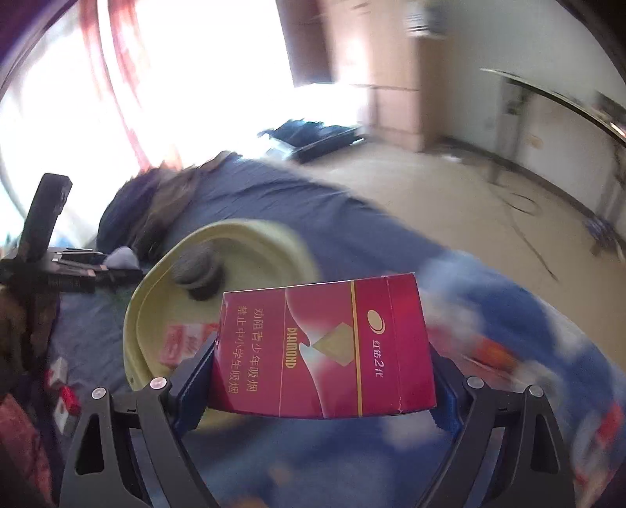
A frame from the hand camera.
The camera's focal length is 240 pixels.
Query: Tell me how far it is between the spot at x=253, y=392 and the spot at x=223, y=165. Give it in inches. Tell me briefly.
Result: ~28.9 inches
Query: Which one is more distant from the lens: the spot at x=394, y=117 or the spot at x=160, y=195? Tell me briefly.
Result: The farther one is the spot at x=394, y=117.
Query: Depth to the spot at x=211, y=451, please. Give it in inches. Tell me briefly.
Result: 8.5 inches.
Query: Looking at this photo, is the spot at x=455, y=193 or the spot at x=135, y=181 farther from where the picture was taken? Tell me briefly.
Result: That would be the spot at x=455, y=193.
